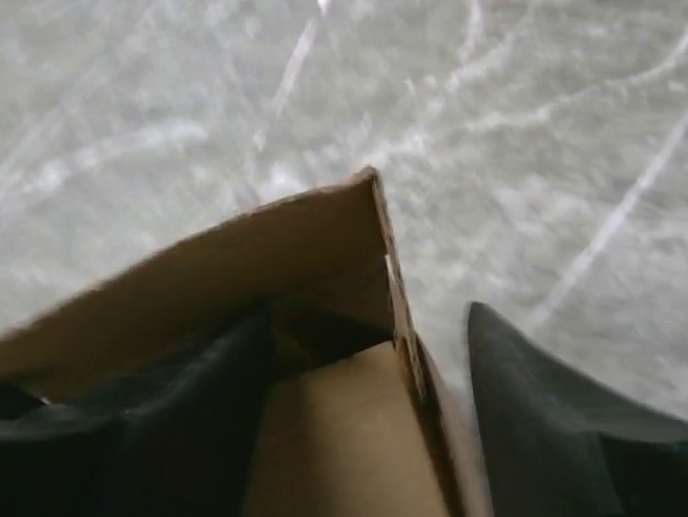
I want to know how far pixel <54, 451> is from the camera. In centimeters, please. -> Around 5.6cm
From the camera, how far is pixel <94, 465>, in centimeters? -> Around 6.4cm
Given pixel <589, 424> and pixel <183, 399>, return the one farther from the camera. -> Pixel <183, 399>
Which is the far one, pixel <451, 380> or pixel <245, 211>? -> Pixel <245, 211>
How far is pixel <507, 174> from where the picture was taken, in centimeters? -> Around 25.8cm
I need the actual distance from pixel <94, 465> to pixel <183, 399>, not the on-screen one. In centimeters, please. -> Around 2.6cm
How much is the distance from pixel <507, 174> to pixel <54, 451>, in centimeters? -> Around 23.6cm
